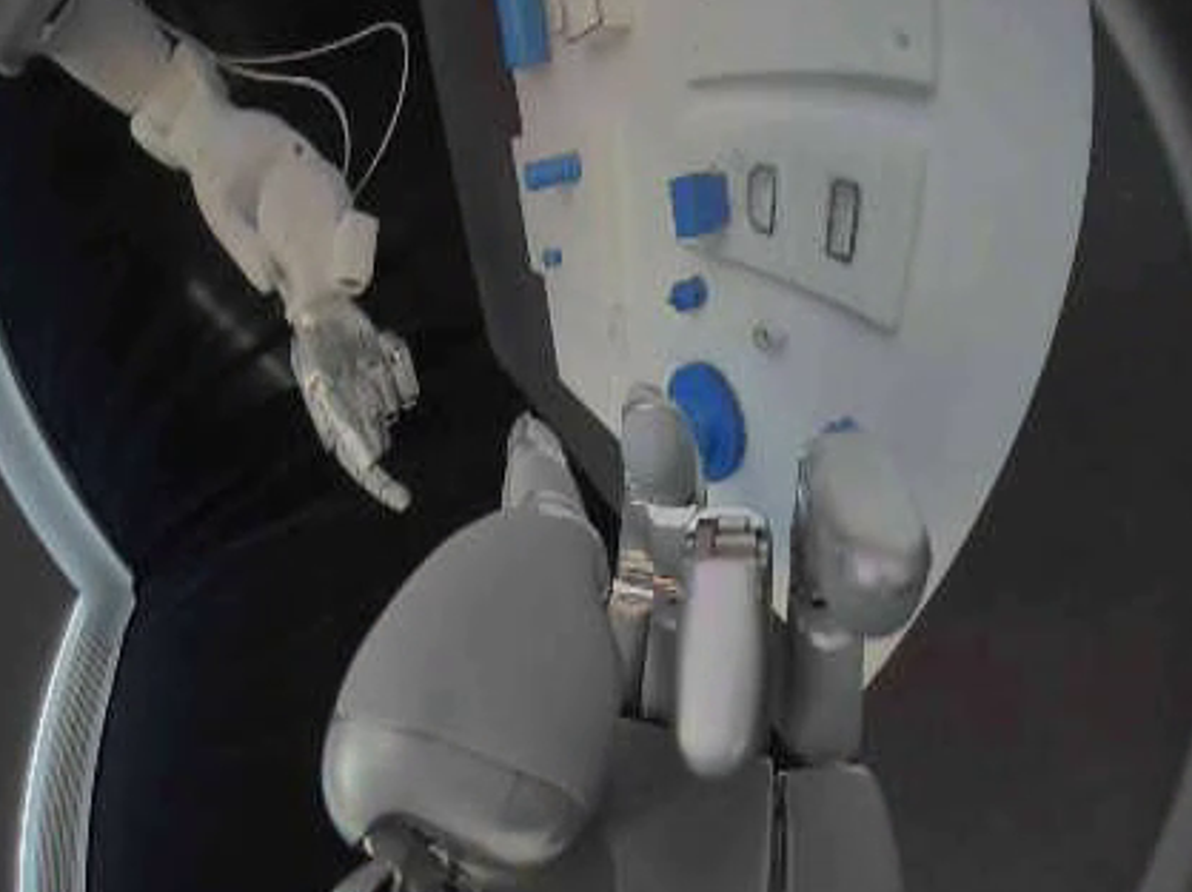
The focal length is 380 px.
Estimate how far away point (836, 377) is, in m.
0.133
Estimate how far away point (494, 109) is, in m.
0.332
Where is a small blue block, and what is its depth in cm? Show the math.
Pixel: (702, 206)
Edges: (696, 176), (705, 235)
Size in pixels = √((705 - 696)² + (235 - 176)²) = 60 px
Physical size ≈ 2.1 cm
Distance from the camera = focal length × physical size / size in pixels = 380 × 2.1 / 60 = 13.3 cm
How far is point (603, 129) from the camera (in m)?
0.202
